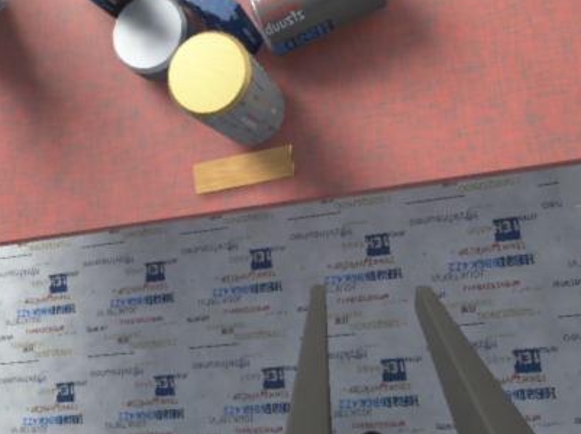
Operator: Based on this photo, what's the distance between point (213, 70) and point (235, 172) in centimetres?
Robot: 12.7 cm
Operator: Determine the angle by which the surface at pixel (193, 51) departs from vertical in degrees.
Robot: 89 deg
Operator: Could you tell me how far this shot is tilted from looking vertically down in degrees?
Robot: 15 deg
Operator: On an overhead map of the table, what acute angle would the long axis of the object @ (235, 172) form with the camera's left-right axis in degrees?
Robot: 9 deg
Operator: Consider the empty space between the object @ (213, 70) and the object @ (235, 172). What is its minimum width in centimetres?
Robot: 0.7 cm
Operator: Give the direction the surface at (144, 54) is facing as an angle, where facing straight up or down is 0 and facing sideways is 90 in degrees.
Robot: 0 deg
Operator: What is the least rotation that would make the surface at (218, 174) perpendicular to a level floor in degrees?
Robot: 90 deg
